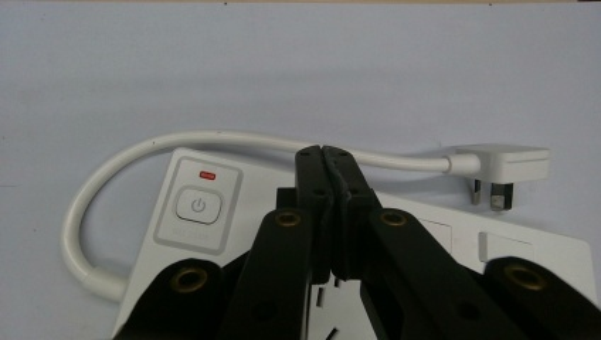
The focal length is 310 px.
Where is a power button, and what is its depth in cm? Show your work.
Position in the image: (199, 201)
Edge pixels: (178, 201), (218, 210)
Apparent size = √((218 − 178)² + (210 − 201)²) = 41 px
True size ≈ 1.7 cm
Depth = focal length × true size / apparent size = 310 × 1.7 / 41 = 12.9 cm
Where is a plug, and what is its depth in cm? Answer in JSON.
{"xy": [512, 163], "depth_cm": 15.2}
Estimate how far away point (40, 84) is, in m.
0.160
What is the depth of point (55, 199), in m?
0.145
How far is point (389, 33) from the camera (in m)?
0.210
